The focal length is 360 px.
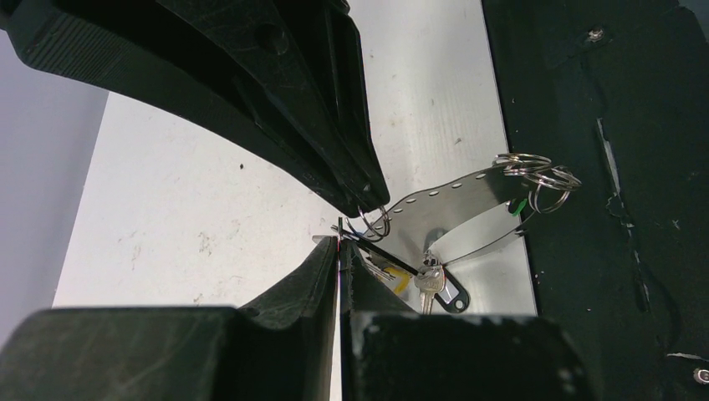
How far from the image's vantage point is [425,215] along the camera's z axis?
16.4 cm

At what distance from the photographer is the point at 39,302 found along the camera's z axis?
1.982 ft

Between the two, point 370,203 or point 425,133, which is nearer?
point 370,203

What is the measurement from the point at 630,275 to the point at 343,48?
8.91 inches

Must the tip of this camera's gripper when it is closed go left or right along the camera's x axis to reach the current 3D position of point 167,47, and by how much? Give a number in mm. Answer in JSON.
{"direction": "left", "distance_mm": 46}

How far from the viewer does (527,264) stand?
26.0 cm

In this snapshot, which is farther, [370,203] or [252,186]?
[252,186]

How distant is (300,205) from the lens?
15.05 inches

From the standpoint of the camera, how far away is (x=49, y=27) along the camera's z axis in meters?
0.083

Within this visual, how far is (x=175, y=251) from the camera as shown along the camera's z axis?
46.4 cm

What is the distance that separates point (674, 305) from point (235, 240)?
15.15 inches

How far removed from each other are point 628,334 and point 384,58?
12.54 inches

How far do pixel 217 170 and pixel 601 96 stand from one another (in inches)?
16.34

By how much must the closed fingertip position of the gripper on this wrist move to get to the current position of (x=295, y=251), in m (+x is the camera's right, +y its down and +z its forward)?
(-0.053, 0.030, 0.219)

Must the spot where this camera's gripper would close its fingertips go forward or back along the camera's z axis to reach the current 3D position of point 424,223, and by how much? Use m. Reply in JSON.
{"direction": "forward", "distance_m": 0.021}

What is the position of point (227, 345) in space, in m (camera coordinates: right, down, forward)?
(-0.013, 0.014, 0.036)

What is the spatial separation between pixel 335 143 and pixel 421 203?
5.0 cm

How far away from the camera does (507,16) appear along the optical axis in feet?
1.071

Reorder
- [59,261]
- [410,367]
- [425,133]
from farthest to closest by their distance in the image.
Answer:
1. [59,261]
2. [425,133]
3. [410,367]

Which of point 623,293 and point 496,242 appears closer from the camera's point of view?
point 623,293

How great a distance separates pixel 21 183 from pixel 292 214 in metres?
0.547

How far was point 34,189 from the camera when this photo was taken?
2.044 feet

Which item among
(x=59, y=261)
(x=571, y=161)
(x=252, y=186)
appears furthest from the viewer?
(x=59, y=261)

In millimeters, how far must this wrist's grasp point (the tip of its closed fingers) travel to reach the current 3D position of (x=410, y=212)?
35

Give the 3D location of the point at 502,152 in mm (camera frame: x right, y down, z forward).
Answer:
(122, -43, 293)

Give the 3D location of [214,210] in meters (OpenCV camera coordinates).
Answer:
(-0.172, 0.006, 0.450)

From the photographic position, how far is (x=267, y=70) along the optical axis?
0.107 meters
